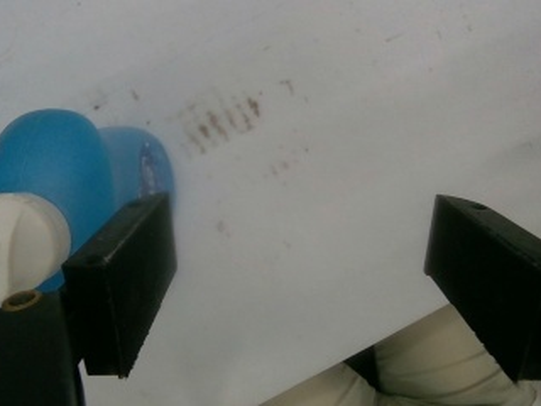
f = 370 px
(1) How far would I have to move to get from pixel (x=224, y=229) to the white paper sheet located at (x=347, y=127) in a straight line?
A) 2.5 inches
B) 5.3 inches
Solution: B)
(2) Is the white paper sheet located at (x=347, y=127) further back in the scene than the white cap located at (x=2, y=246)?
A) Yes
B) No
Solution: A)
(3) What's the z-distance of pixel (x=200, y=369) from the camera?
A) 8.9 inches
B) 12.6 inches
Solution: B)
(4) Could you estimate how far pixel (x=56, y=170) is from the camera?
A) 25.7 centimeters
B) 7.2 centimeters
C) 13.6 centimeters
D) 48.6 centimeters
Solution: C)
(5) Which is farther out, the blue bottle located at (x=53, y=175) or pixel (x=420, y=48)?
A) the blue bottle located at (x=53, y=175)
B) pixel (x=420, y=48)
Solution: B)
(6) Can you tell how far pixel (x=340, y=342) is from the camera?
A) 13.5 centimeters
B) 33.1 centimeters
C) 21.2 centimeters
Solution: B)
